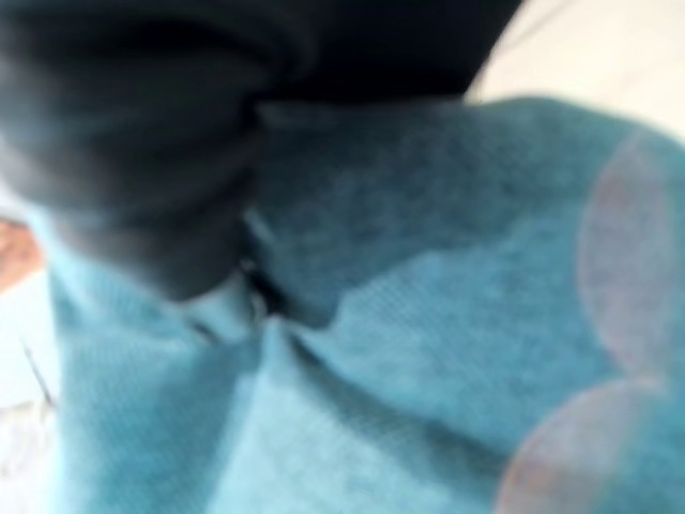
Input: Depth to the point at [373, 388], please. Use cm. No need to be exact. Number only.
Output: 8
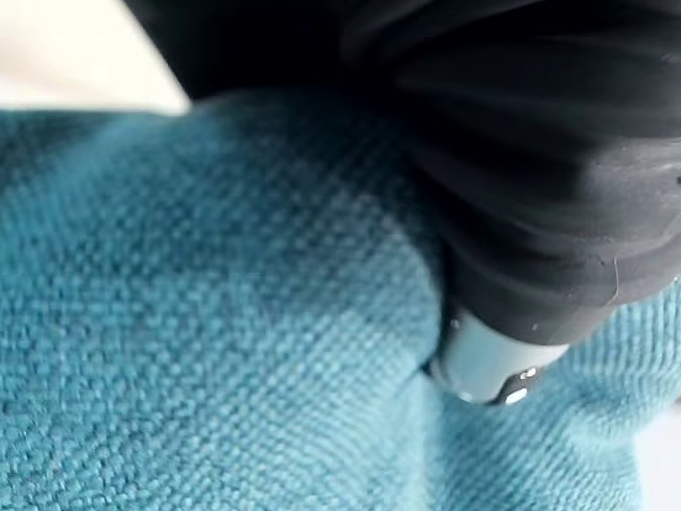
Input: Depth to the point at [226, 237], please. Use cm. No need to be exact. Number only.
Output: 6
